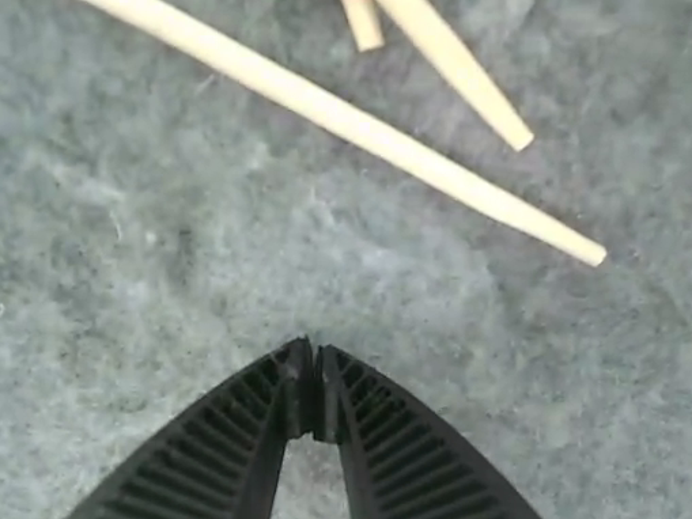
Next, the distance between the surface at [617, 489] and the surface at [446, 41]. (in cm) Answer in JSON. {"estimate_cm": 10.9}
Tell me if the loose chopstick near [294, 90] is beyond 20 cm from the camera. Answer in JSON. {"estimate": false}
Camera distance of the surface at [617, 489] (cm)? Answer in JSON. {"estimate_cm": 14.5}
